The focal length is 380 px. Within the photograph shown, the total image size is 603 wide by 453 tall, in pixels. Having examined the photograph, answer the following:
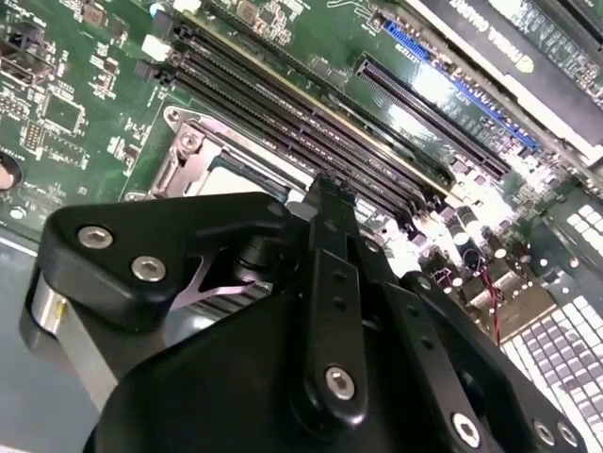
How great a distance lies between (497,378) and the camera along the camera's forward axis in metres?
0.088

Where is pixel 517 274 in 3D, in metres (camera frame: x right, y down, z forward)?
(0.122, 0.028, 0.208)

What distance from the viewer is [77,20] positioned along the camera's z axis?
0.155 metres

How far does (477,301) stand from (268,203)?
0.537ft

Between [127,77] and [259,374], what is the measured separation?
6.07 inches

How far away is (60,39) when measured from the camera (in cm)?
15.9

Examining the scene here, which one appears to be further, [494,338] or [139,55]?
[494,338]

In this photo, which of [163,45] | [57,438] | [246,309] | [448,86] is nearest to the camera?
[246,309]

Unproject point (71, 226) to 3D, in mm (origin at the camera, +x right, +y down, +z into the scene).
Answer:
(-44, 0, 72)

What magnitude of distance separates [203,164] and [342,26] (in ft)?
0.288

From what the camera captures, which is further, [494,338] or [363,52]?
[494,338]

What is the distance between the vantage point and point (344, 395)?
6.1 centimetres

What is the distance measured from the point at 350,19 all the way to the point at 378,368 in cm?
13.6

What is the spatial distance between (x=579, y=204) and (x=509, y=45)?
0.133 metres

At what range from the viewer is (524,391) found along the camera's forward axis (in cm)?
8.5

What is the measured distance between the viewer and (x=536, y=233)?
20.7 centimetres

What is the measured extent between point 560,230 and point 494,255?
34 mm

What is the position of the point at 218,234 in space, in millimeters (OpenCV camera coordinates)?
(-20, 2, 94)

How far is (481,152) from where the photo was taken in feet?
0.565

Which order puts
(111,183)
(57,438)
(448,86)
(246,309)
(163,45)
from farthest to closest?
(57,438)
(111,183)
(448,86)
(163,45)
(246,309)

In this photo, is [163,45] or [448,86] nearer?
[163,45]

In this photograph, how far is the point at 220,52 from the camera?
156mm

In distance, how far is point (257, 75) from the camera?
162 millimetres
